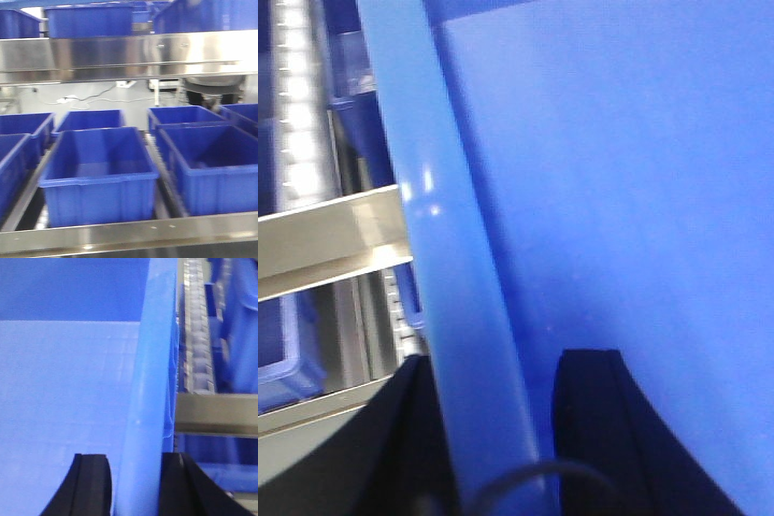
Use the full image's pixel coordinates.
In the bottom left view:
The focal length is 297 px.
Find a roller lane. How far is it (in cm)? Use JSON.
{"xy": [197, 336], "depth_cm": 50.8}
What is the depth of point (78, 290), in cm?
32.4
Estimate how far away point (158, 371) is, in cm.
11.9
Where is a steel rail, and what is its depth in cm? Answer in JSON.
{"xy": [249, 416], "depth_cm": 42.0}
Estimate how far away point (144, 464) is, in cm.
10.5
